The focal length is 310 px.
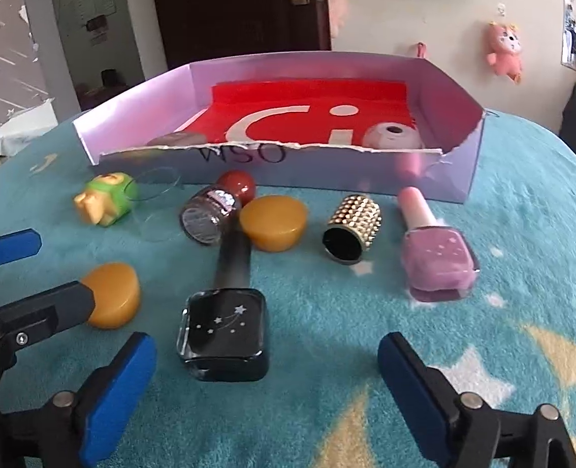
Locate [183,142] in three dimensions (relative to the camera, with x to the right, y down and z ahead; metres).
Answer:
(-0.087, -0.078, 0.244)

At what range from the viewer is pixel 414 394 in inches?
3.06

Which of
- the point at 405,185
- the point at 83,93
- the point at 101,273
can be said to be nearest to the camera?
the point at 101,273

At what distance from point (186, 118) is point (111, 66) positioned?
431.1 centimetres

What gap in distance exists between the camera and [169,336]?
0.128 metres

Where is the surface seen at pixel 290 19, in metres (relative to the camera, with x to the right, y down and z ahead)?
(0.022, -0.690, 0.830)

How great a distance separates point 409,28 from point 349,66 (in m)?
0.964

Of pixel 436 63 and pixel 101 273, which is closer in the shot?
pixel 101 273

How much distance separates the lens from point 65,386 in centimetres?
10.4

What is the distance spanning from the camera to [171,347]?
123 millimetres

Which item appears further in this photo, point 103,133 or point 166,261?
point 103,133

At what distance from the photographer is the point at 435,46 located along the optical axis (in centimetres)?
96.8

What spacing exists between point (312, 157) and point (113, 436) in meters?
0.171

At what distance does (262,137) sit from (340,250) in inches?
6.80

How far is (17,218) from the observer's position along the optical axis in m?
0.231

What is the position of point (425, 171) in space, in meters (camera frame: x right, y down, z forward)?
(0.084, -0.039, 0.175)

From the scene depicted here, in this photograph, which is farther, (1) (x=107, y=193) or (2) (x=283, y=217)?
(1) (x=107, y=193)

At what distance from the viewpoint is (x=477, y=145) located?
0.524 feet

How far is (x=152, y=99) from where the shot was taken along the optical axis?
31.0 centimetres

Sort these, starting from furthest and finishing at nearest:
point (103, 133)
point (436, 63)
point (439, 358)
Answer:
point (436, 63) > point (103, 133) > point (439, 358)

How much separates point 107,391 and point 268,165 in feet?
0.526

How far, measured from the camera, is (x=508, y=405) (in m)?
0.087

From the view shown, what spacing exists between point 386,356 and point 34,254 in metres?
0.219
